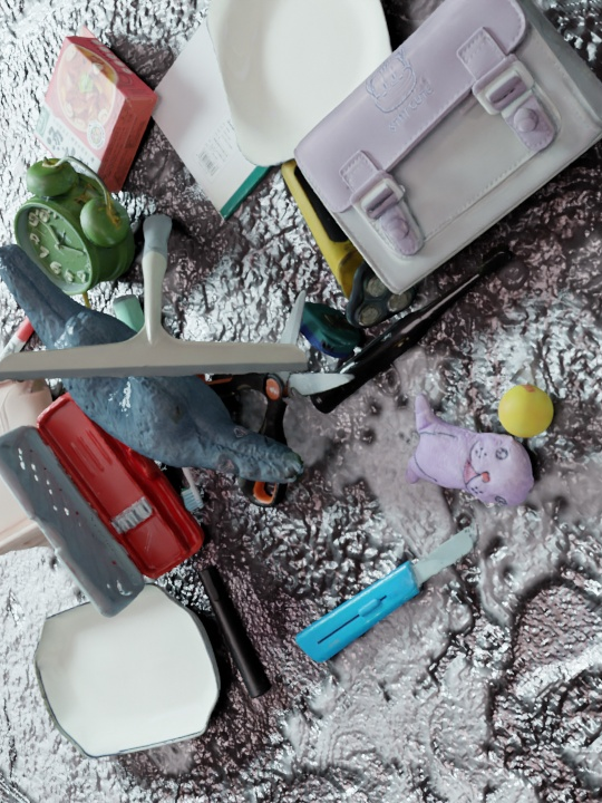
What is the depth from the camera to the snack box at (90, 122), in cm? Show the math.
Opposite edges: (102, 43), (54, 155)
True size parallel to the image plane ≈ 11.9 cm
Apparent size = √((102 − 54)² + (155 − 43)²) = 122 px
Focal length ≈ 1020 px
Distance from the camera = focal length × true size / apparent size = 1020 × 11.9 / 122 = 99.5 cm
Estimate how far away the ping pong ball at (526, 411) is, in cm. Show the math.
Opposite edges: (497, 411), (554, 411)
True size parallel to the image plane ≈ 4.3 cm
Apparent size = 554 − 497 = 57 px
Distance from the camera = focal length × true size / apparent size = 1020 × 4.3 / 57 = 76.9 cm
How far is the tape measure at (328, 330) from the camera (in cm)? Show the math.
Opposite edges: (301, 317), (363, 344)
True size parallel to the image plane ≈ 5.7 cm
Apparent size = √((363 − 301)² + (344 − 317)²) = 68 px
Distance from the camera = focal length × true size / apparent size = 1020 × 5.7 / 68 = 85.5 cm
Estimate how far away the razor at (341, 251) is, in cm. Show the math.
Opposite edges: (280, 172), (410, 305)
True size parallel to the image plane ≈ 15.3 cm
Apparent size = √((410 − 280)² + (305 − 172)²) = 186 px
Distance from the camera = focal length × true size / apparent size = 1020 × 15.3 / 186 = 83.9 cm
